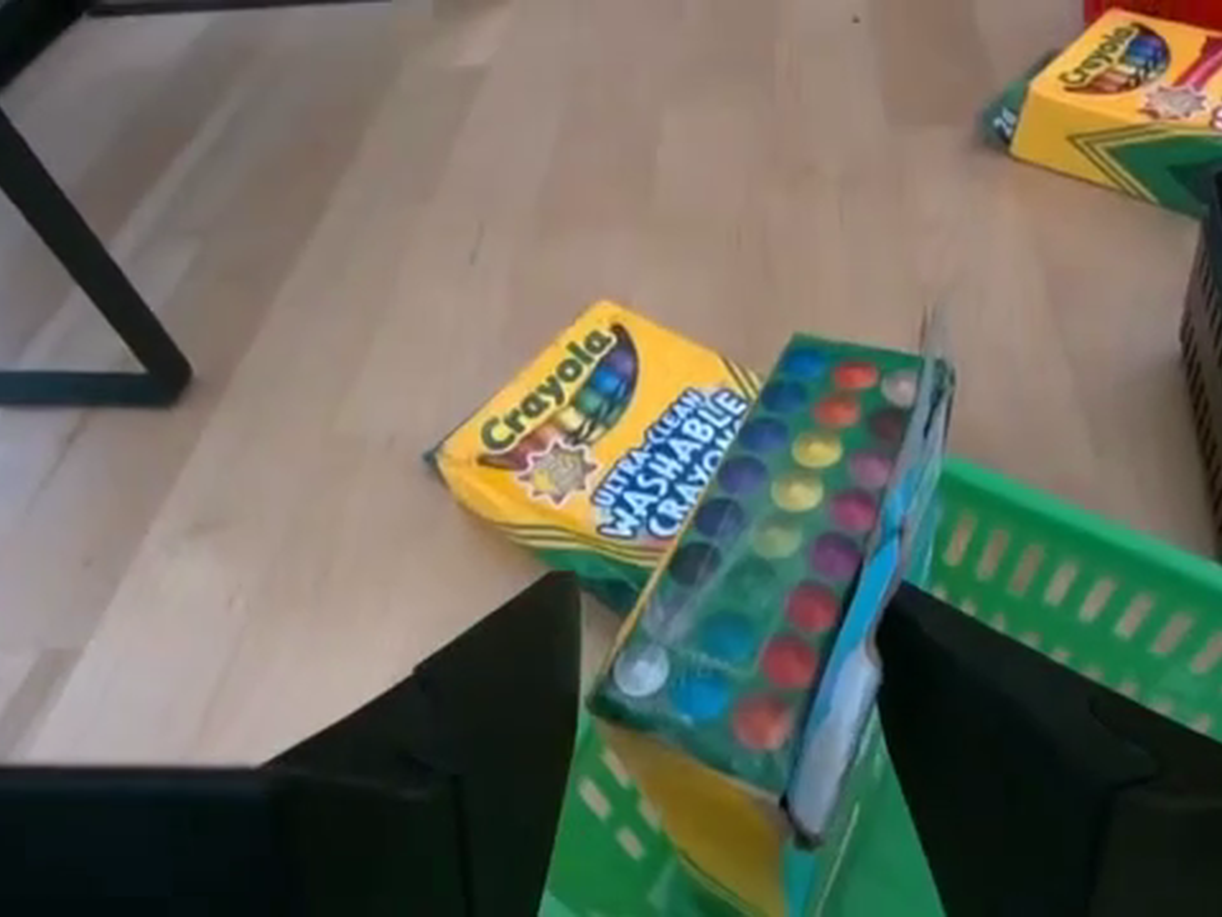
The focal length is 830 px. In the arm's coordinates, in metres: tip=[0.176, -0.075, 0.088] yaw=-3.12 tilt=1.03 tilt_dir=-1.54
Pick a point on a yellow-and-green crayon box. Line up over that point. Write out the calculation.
Yellow-and-green crayon box: pixel (581, 459)
Going straight down, the gripper lands at: (720, 613)
Gap right in the picture: about -0.030 m
Gap up in the picture: about 0.095 m
Picture right, in the arm's axes = (cos(yaw), sin(yaw)) = (cos(-3.12), sin(-3.12)) = (-1.000, -0.022)
Picture up, in the arm's axes = (-sin(yaw), cos(yaw)) = (0.022, -1.000)
Move = gap right * picture right + gap up * picture up = -0.030 * (-1.000, -0.022) + 0.095 * (0.022, -1.000) = (0.032, -0.094) m
Goal = tip + move = (0.176, -0.075) + (0.032, -0.094) = (0.208, -0.169) m
Distance to move = sqrt(0.032^2 + (-0.094)^2) = 0.099 m
Lined up already (within 0.02 m)? 0.099 >= 0.02, so no
